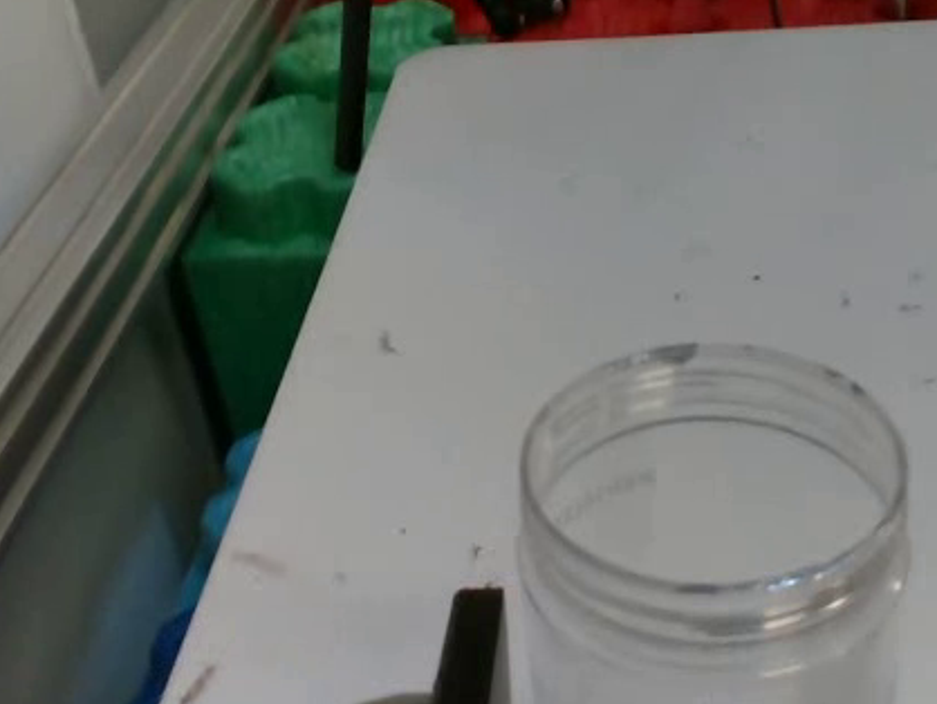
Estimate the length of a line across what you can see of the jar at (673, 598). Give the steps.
Actual span ~ 5.9 cm
Opposite edges: (525, 598), (897, 598)
Span in the image = 897 - 525 = 372 px
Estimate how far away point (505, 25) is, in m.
0.91
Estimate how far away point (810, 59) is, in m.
0.74
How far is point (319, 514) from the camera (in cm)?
47.8
